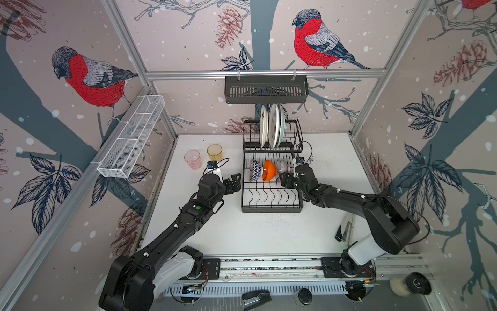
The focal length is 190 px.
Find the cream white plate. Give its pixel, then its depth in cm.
(264, 118), 76.1 cm
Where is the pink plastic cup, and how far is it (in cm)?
(194, 160), 100.2 cm
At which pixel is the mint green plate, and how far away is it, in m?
(278, 115), 0.767 m
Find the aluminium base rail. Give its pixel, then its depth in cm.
(289, 274), 73.6 cm
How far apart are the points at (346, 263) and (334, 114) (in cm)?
82.1
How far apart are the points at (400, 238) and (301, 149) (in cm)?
45.9
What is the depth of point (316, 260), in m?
0.776
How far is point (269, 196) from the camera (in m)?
0.949
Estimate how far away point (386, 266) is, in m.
0.760
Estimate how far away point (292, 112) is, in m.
1.169
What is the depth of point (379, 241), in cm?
47.6
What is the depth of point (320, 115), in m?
1.181
